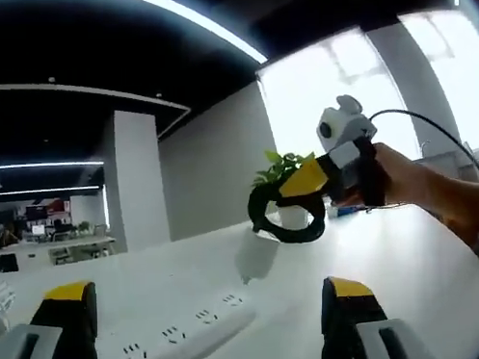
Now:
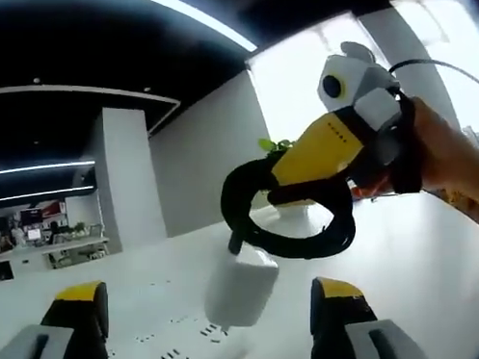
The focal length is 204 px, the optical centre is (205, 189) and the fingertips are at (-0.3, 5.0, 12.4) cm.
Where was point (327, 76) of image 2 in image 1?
[323, 122]
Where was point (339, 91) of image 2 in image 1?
[330, 135]
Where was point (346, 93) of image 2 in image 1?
[334, 137]
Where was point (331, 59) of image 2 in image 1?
[327, 111]
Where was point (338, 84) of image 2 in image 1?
[330, 129]
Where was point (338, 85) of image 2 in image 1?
[330, 130]
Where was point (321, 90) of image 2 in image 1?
[318, 132]
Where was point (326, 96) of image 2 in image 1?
[321, 136]
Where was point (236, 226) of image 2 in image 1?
[258, 223]
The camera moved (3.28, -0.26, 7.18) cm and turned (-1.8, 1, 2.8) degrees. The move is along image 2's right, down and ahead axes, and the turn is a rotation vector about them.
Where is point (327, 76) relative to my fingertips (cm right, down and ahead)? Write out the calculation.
In image 1: (323, 122)
Lens distortion: too large to triangulate
Estimated depth ≈ 14.2 cm
Right of the camera ≈ 11.3 cm
Down from the camera ≈ -10.5 cm
Offset = (right, down, depth) - fingertips = (11.3, -10.5, 14.2) - (-0.3, 5.0, 12.4) = (11.6, -15.5, 1.8) cm
Between the fingers? no
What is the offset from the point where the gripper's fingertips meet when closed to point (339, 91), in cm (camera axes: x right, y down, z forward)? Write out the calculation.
In image 1: (330, 135)
Lens distortion: too large to triangulate
Estimated depth ≈ 13.7 cm
Right of the camera ≈ 12.0 cm
Down from the camera ≈ -8.7 cm
Offset = (right, down, depth) - fingertips = (12.0, -8.7, 13.7) - (-0.3, 5.0, 12.4) = (12.3, -13.7, 1.3) cm
Between the fingers? no
